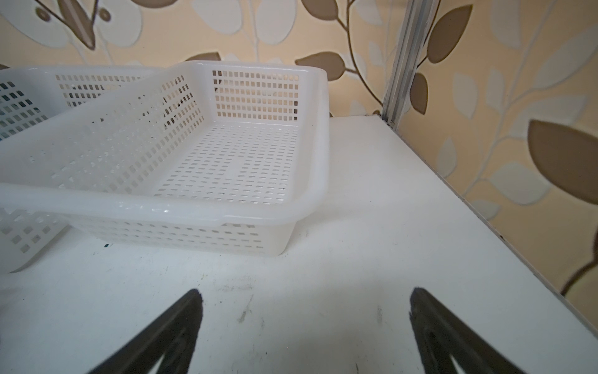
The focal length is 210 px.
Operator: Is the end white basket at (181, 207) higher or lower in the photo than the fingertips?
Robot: higher
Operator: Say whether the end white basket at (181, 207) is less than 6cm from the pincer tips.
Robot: no
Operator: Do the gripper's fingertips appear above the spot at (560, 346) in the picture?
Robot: yes
